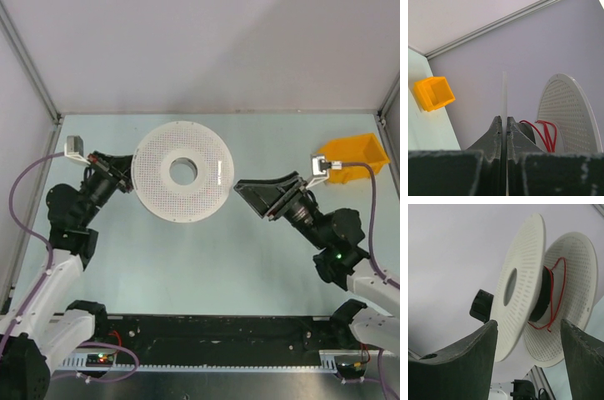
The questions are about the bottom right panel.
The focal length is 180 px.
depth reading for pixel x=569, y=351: 0.11 meters
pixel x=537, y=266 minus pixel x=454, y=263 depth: -0.62 meters
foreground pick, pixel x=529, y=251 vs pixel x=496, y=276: pixel x=529, y=251
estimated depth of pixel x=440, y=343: 0.83 meters
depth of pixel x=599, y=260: 0.78 meters
